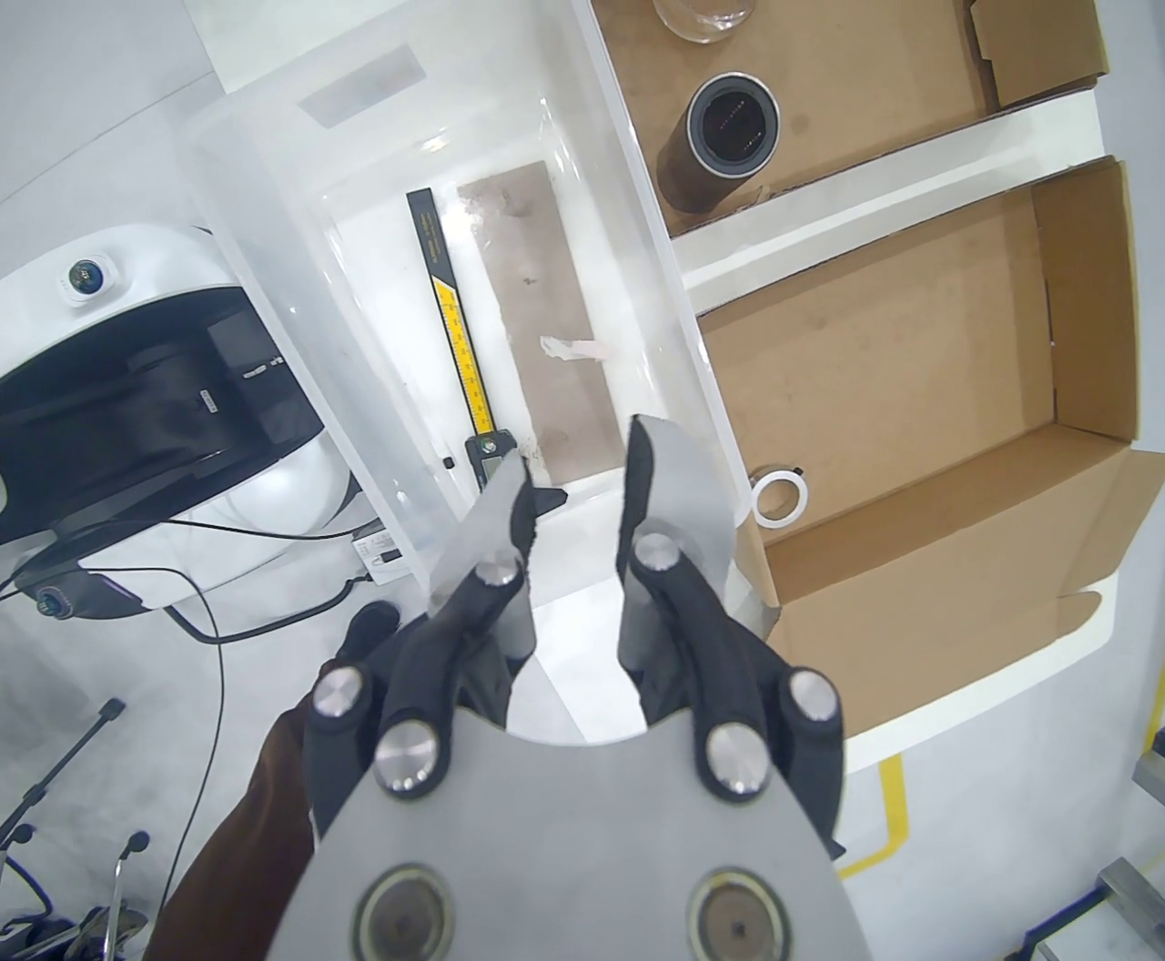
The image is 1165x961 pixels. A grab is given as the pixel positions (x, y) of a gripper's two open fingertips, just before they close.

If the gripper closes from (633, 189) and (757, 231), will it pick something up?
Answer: No

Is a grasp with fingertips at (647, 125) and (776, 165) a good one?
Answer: Yes

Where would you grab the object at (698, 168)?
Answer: [[669, 96], [753, 197]]

